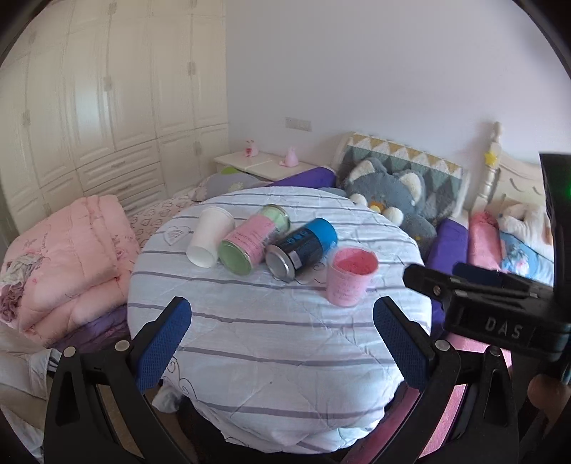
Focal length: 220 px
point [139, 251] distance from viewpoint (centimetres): 81.6
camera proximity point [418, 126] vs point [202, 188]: point [418, 126]
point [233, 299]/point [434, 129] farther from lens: point [434, 129]
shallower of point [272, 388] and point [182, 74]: point [272, 388]
